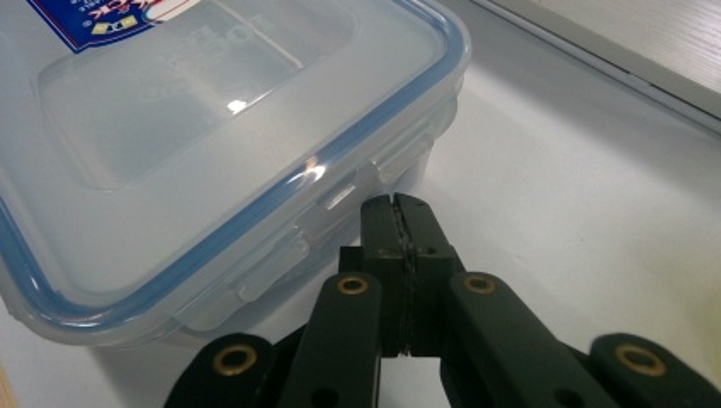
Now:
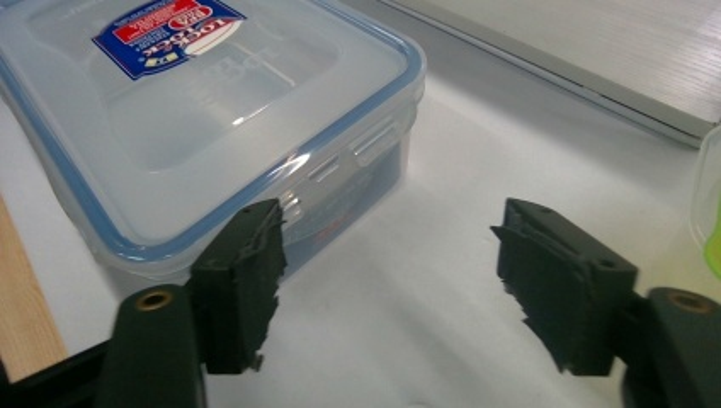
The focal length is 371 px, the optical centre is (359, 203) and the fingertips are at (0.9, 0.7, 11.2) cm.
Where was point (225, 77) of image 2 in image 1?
[202, 54]
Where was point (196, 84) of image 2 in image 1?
[163, 62]
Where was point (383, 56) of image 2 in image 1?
[414, 34]
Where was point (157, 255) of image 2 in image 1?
[114, 318]
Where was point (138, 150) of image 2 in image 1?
[82, 155]
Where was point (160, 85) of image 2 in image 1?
[113, 62]
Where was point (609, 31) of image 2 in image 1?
[662, 5]
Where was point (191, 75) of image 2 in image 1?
[155, 49]
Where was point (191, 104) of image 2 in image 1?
[157, 90]
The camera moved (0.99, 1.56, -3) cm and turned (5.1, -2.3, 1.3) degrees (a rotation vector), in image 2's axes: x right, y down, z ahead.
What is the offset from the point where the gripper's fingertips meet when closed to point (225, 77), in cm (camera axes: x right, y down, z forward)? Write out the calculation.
Same point in image 1: (202, 54)
Lens distortion: small
Without the rotation = (202, 54) rotated by (-5.1, 2.3, -1.3) degrees = (221, 96)
Parallax in y = 96 - 77 = 19 px
Pixels from centre = 96 - 203 = -107 px
Depth = (focal length * move down - pixels from centre * move ahead) / parallax = (371 * 1.56 - (-107) * (-3)) / 19 = (578.76 - 321) / 19 = 257.76 / 19 = 13.6 cm
Right of the camera = (x - centre x) * depth / focal length = (225 - 359) * 13.6 / 371 = -4.9 cm
Down from the camera = (y - centre y) * depth / focal length = (77 - 203) * 13.6 / 371 = -4.6 cm
Offset = (right, down, depth) - fingertips = (-4.9, -4.6, 13.6) - (0.9, 0.7, 11.2) = (-5.8, -5.3, 2.4) cm
Between the fingers? no
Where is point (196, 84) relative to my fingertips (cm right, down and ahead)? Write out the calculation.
Same point in image 1: (163, 62)
Lens distortion: small
Without the rotation = (163, 62) rotated by (-5.1, 2.3, -1.3) degrees = (184, 105)
Parallax in y = 105 - 84 = 21 px
Pixels from centre = 105 - 203 = -98 px
Depth = (focal length * move down - pixels from centre * move ahead) / parallax = (371 * 1.56 - (-98) * (-3)) / 21 = (578.76 - 294) / 21 = 284.76 / 21 = 13.6 cm
Right of the camera = (x - centre x) * depth / focal length = (196 - 359) * 13.6 / 371 = -6.0 cm
Down from the camera = (y - centre y) * depth / focal length = (84 - 203) * 13.6 / 371 = -4.4 cm
Offset = (right, down, depth) - fingertips = (-6.0, -4.4, 13.6) - (0.9, 0.7, 11.2) = (-6.9, -5.1, 2.4) cm
Between the fingers? no
